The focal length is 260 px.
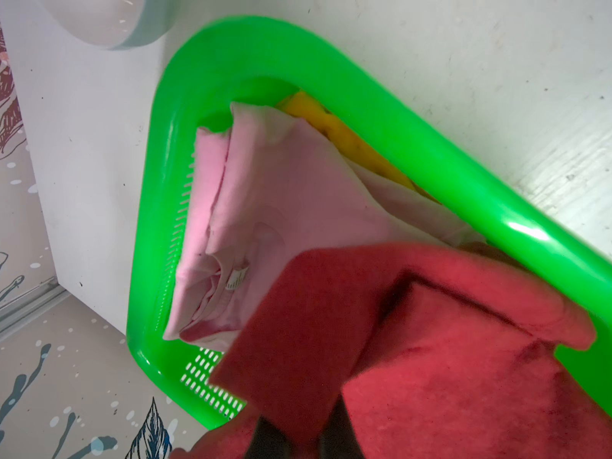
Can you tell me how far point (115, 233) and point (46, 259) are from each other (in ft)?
0.912

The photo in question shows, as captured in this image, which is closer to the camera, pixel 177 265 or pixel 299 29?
pixel 299 29

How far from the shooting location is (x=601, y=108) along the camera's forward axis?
0.139 metres

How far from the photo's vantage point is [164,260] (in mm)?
212

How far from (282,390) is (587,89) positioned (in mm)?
202

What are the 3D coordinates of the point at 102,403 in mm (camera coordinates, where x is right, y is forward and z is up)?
(-399, 499, -318)

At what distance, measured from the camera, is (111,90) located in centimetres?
25.5

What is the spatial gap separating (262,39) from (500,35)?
0.131 metres

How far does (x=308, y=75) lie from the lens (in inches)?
4.04

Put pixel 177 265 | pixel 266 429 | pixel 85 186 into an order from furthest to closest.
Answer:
pixel 85 186, pixel 177 265, pixel 266 429

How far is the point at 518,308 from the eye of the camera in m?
0.117

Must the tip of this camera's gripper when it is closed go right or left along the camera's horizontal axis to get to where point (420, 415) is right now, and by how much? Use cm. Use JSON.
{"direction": "right", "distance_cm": 6.1}

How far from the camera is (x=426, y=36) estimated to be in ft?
0.492

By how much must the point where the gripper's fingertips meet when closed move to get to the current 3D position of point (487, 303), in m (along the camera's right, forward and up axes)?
(0.082, 0.021, 0.019)

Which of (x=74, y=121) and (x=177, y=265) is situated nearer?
(x=177, y=265)

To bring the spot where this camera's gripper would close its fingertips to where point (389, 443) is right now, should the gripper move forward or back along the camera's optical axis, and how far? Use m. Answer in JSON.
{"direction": "forward", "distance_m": 0.046}

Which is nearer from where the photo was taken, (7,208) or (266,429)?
(266,429)

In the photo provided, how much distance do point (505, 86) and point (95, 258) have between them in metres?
0.570

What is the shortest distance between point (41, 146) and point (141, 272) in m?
0.286

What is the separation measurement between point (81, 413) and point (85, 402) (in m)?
0.017

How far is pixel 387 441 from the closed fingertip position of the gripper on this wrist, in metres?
0.086

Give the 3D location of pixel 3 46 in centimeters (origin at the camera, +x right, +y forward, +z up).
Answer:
(-35.3, 29.1, 19.9)

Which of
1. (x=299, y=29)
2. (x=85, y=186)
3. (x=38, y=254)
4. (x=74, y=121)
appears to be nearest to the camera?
(x=299, y=29)

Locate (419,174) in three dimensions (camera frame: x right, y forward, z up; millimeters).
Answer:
(44, 102, 20)

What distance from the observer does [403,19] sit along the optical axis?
15.0cm

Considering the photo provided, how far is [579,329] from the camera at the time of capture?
0.126 m

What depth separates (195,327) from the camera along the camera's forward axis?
0.872 feet
